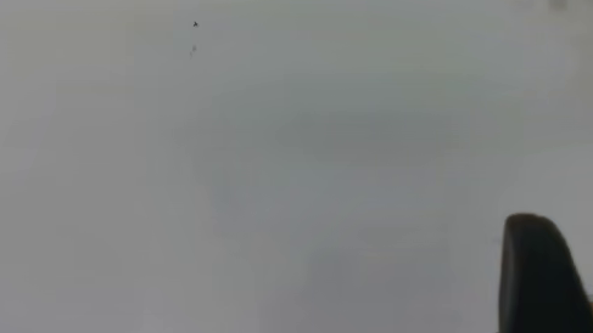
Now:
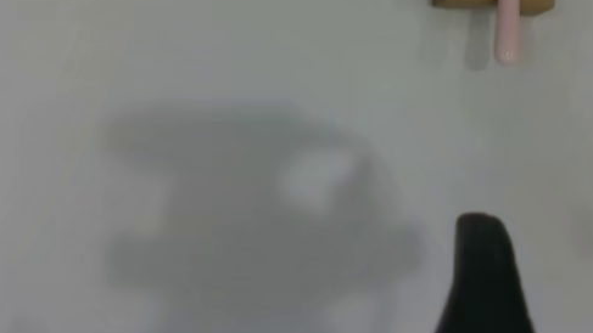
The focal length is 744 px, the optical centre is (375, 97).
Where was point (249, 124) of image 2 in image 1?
[385, 53]
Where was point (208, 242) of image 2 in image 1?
[359, 134]
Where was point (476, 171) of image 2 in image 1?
[568, 79]
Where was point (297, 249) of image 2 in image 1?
[428, 138]
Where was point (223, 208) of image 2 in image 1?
[369, 110]
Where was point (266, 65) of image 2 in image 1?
[395, 14]
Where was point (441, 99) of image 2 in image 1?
[533, 30]
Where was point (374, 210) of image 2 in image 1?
[487, 109]
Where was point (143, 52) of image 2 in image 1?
[307, 11]
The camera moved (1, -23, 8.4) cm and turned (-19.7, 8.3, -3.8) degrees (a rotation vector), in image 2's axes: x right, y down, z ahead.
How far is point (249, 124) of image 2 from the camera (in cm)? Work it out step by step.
Same point in image 1: (385, 53)
Lens distortion: small
Without the rotation = (385, 53) rotated by (19.7, -8.3, 3.8) degrees = (284, -225)
Shift in y = -225 - 124 = -349 px
Pixels from centre = -225 - 97 = -322 px
Depth = (focal length × move down - pixels from centre × move ahead) / shift = (744 × (-23) - (-322) × 8.4) / (-349) = (-17112 - (-2704.8)) / (-349) = -14407.2 / (-349) = 41.3 cm
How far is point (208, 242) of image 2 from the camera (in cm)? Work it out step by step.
Same point in image 1: (359, 134)
Lens distortion: small
Without the rotation = (359, 134) rotated by (19.7, -8.3, 3.8) degrees = (252, -135)
Shift in y = -135 - 242 = -377 px
Pixels from centre = -135 - 97 = -232 px
Depth = (focal length × move down - pixels from centre × move ahead) / shift = (744 × (-23) - (-232) × 8.4) / (-377) = (-17112 - (-1948.8)) / (-377) = -15163.2 / (-377) = 40.2 cm
